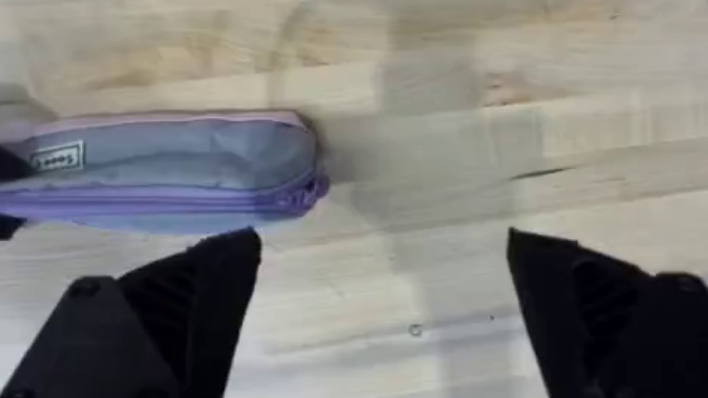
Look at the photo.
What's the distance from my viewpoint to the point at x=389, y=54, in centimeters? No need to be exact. ~41 cm
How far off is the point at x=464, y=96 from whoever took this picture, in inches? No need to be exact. ~16 in
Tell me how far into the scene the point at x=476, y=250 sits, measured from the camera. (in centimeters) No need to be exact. ~45 cm
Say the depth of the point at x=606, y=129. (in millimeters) ~431 mm
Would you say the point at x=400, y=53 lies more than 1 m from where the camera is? no
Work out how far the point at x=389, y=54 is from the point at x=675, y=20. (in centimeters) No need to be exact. ~23 cm
